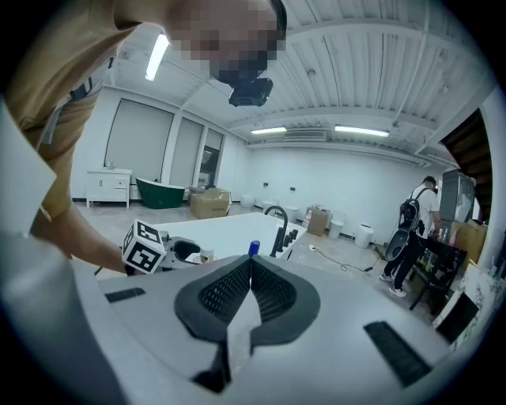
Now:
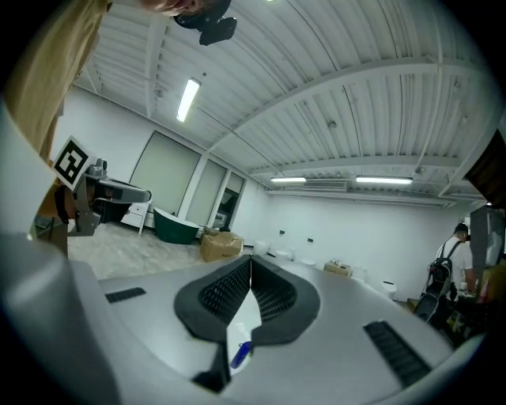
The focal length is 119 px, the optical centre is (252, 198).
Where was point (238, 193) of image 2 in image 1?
[218, 150]
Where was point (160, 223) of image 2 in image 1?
[146, 193]
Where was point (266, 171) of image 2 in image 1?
[246, 123]
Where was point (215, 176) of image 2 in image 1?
[192, 134]
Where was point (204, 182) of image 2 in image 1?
[181, 142]
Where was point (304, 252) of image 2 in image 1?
[288, 200]
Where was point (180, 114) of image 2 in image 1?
[149, 73]
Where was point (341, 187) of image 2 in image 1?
[320, 136]
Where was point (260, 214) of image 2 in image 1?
[243, 169]
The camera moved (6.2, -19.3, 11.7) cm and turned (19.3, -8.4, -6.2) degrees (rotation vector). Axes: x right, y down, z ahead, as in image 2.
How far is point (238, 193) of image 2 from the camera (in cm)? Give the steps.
In image 1: (218, 150)
Lens distortion: small
Corrected for the turn = (218, 150) rotated by (-19.3, 8.4, 6.2) degrees = (241, 191)
Disparity in x = 241 - 238 = 3 px, too small to triangulate
Depth: about 441.9 cm
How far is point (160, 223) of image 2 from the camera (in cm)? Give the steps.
In image 1: (146, 193)
Lens distortion: too large to triangulate
Depth: about 225.1 cm
